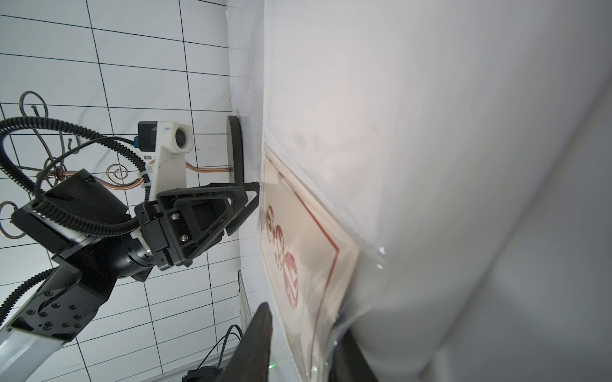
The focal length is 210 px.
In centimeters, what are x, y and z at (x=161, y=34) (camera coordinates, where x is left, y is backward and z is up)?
(30.6, -48.5, 33.1)

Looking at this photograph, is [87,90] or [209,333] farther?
[209,333]

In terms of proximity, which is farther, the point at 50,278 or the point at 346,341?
the point at 50,278

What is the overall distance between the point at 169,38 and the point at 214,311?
0.72 metres

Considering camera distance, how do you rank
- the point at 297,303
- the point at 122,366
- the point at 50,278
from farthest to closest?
1. the point at 122,366
2. the point at 50,278
3. the point at 297,303

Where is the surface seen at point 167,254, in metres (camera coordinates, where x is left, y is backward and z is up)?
(0.124, -0.204, -0.056)

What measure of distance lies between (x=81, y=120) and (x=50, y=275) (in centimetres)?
39.4

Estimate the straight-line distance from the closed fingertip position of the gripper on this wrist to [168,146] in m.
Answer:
0.21

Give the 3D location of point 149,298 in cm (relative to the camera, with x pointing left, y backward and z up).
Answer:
(41.7, -60.5, -28.4)

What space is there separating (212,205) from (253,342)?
18.7 cm

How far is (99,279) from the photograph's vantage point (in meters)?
0.24

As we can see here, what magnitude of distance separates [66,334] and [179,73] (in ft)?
1.64

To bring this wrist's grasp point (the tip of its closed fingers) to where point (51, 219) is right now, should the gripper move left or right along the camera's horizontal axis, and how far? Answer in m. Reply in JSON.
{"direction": "left", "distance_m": 0.238}

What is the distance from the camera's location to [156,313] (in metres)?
0.62

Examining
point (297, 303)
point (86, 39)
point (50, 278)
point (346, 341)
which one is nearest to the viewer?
point (346, 341)

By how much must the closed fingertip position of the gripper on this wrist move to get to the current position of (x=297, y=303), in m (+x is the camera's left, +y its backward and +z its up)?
(0.000, -0.018, -0.005)

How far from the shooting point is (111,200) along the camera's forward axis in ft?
0.78

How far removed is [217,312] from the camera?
0.70m

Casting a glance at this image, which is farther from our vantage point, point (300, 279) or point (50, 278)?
point (50, 278)

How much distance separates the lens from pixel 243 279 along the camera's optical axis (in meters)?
0.61

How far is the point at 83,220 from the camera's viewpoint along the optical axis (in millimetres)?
217

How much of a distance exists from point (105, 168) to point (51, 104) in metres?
0.15

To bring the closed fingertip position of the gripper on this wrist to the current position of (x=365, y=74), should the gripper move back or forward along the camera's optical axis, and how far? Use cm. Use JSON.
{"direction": "back", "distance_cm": 3.3}

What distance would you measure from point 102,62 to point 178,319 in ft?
2.15

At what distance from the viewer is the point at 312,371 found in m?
0.10

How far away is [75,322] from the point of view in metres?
0.24

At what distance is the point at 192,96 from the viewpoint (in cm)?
53.7
